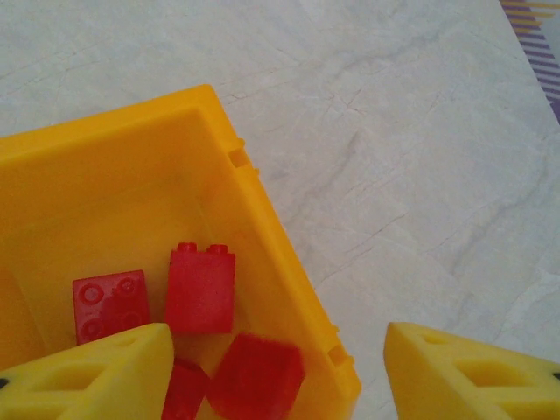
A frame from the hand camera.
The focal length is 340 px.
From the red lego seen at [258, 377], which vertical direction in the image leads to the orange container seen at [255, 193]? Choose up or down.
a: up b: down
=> a
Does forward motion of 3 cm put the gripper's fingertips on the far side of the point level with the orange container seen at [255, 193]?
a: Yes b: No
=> b
